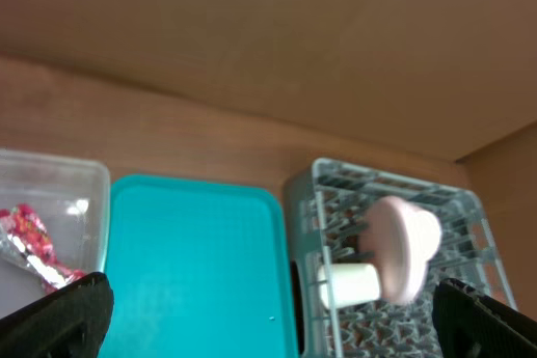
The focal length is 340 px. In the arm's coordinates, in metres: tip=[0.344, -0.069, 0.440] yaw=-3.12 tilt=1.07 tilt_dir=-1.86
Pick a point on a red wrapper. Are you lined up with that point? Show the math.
Red wrapper: pixel (22, 244)
Where the gripper would land if lowered vertically: (101, 350)
Gap right in the picture ≈ -0.119 m
Gap up in the picture ≈ 0.107 m
Picture right, in the arm's axes = (cos(yaw), sin(yaw)) = (cos(-3.12), sin(-3.12)) = (-1.000, -0.022)
Picture up, in the arm's axes = (-sin(yaw), cos(yaw)) = (0.022, -1.000)
Move = gap right * picture right + gap up * picture up = -0.119 * (-1.000, -0.022) + 0.107 * (0.022, -1.000) = (0.121, -0.104) m
Target = tip + move = (0.344, -0.069) + (0.121, -0.104) = (0.465, -0.173) m
Length of the move = sqrt(0.121^2 + (-0.104)^2) = 0.160 m
Lined up (within 0.02 m)? 0.160 >= 0.02, so no
